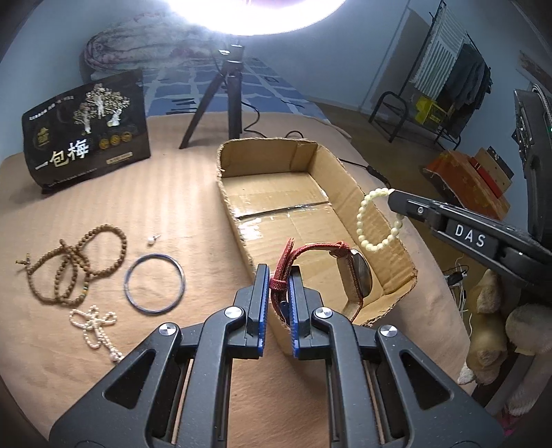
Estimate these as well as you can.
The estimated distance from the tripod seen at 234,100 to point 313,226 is 0.221 m.
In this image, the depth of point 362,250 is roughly 0.281 m.
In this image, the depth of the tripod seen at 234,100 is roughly 0.281 m.
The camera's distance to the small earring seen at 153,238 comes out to 0.223 m.
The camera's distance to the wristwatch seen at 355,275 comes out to 0.112 m.
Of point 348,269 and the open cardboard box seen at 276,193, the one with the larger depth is the open cardboard box seen at 276,193.
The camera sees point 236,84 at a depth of 0.269 m.
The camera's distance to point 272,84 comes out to 0.756 m.
